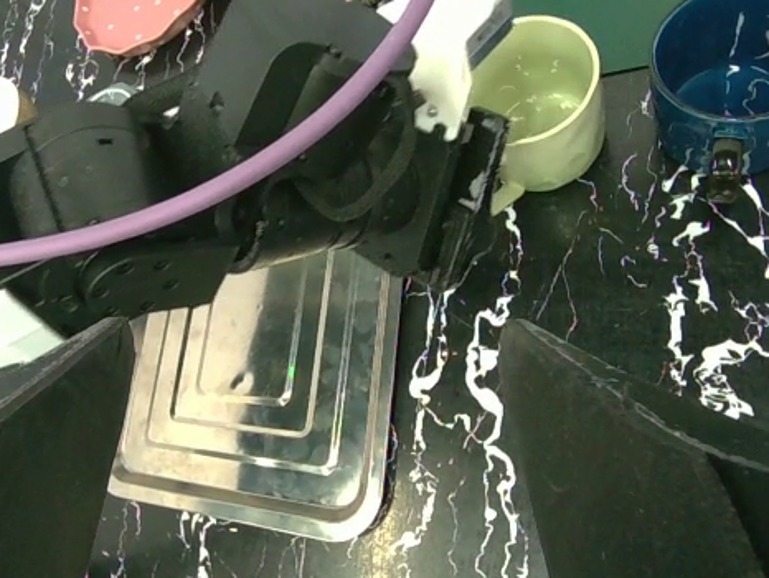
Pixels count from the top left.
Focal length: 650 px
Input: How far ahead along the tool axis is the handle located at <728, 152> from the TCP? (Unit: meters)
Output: 0.18 m
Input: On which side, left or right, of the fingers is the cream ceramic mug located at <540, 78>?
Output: Right
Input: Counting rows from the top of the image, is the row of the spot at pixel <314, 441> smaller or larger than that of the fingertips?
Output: Larger
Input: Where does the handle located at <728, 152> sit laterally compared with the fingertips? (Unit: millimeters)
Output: Right 219 mm
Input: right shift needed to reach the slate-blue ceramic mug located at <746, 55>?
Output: Yes
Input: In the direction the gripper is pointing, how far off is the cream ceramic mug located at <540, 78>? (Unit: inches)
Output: 12 in
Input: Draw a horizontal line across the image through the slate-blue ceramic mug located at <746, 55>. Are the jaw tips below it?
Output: Yes
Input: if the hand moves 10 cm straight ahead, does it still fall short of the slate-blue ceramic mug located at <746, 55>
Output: Yes
